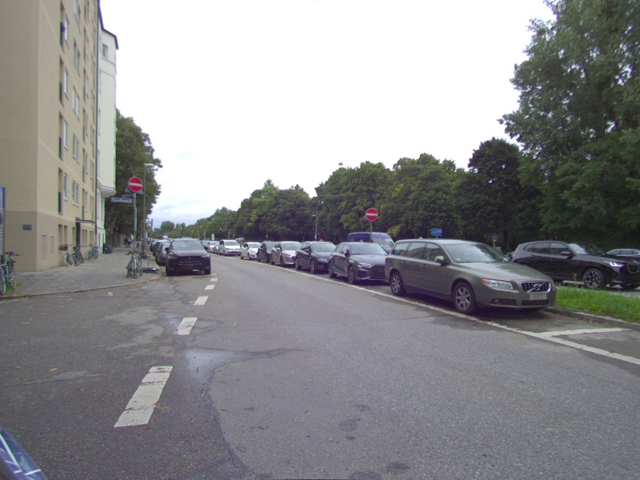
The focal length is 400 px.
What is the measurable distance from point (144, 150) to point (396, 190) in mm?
40843

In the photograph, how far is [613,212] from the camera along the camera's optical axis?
38453mm

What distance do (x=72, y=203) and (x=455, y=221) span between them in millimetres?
48863

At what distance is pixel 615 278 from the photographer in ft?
44.1

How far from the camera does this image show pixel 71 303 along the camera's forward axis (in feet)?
27.4

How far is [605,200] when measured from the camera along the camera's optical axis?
40972 millimetres

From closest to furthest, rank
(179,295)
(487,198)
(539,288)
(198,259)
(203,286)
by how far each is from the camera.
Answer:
(539,288) → (179,295) → (203,286) → (198,259) → (487,198)

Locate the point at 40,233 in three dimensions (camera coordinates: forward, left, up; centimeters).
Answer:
(1677, 1181, 28)

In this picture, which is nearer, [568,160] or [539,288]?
[539,288]

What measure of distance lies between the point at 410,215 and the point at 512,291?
56.7m

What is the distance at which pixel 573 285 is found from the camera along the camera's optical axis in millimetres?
8766

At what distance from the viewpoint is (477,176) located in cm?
5007

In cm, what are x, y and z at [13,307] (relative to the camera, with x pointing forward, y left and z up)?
(786, 608, -131)

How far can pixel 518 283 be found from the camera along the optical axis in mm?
7236

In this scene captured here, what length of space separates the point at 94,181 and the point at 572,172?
44648 millimetres

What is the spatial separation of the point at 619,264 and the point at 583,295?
732 centimetres

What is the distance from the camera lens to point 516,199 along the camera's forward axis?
55351 mm

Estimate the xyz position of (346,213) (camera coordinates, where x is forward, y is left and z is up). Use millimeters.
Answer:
(78116, -5169, 4979)

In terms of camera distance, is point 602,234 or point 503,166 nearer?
point 602,234

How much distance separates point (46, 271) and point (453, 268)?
48.9 feet

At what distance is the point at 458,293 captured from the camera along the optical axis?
26.9 ft

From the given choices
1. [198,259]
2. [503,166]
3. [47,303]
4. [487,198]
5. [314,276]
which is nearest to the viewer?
[47,303]

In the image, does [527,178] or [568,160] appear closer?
[568,160]
